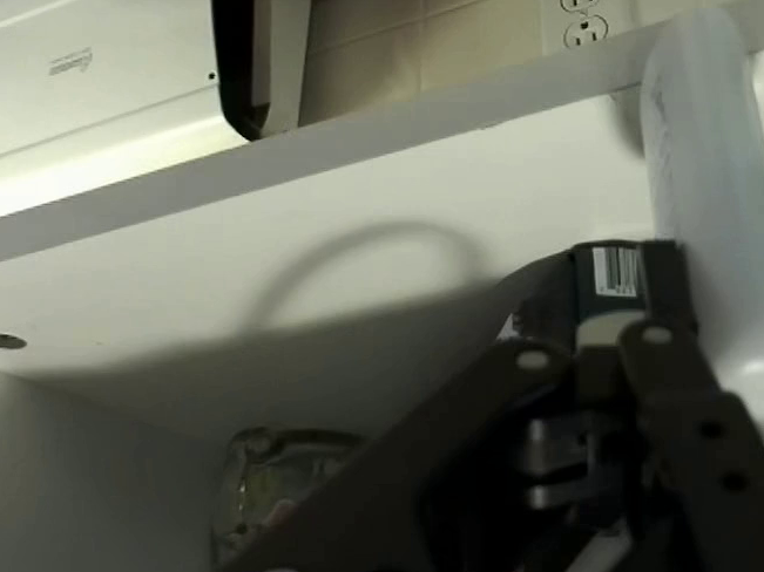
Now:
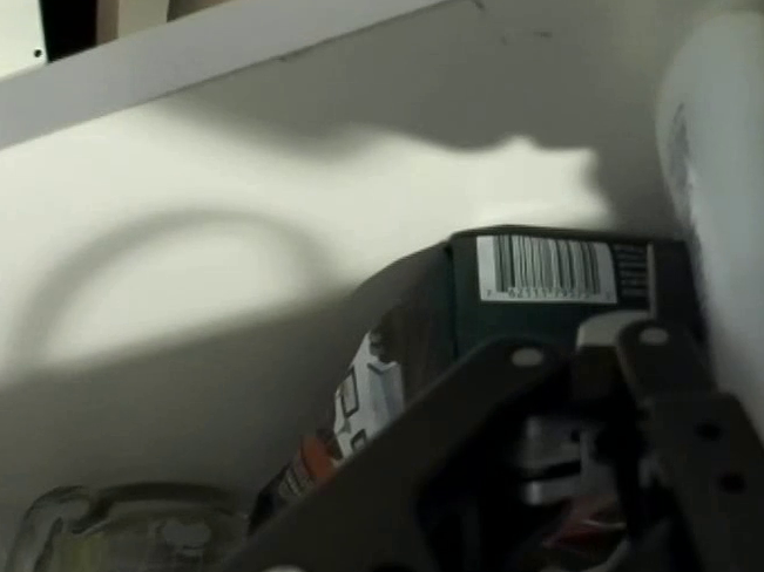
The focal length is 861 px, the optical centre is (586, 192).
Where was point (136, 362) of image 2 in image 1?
[330, 330]
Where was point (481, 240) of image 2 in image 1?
[596, 250]
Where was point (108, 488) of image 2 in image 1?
[284, 431]
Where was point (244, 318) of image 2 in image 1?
[415, 300]
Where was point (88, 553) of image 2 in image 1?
[270, 479]
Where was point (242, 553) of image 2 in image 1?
on the gripper
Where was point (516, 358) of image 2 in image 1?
on the gripper
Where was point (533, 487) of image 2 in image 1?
on the gripper
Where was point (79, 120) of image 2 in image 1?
[344, 162]
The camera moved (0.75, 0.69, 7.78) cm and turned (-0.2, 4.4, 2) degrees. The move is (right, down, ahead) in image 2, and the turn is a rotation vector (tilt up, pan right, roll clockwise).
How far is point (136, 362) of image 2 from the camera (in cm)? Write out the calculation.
In image 1: (330, 330)
Lens distortion: small
With the camera's turn undone = (330, 330) rotated by (0.2, -4.4, -2) degrees = (262, 341)
Shift in x = 262 − 136 = 126 px
Pixels from centre = 262 − 586 = -324 px
Depth = (focal length × move right − pixels from centre × move ahead) ÷ shift = (861 × 0.75 − (-324) × 7.78) ÷ 126 = (645.75 − (-2520.72)) ÷ 126 = 3166.47 ÷ 126 = 25.1 cm
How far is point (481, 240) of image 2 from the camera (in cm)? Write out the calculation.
In image 1: (596, 250)
Lens distortion: small
With the camera's turn undone = (596, 250) rotated by (0.2, -4.4, -2) degrees = (532, 248)
Shift in x = 532 − 481 = 51 px
Pixels from centre = 532 − 586 = -54 px
Depth = (focal length × move right − pixels from centre × move ahead) ÷ shift = (861 × 0.75 − (-54) × 7.78) ÷ 51 = (645.75 − (-420.12)) ÷ 51 = 1065.87 ÷ 51 = 20.9 cm
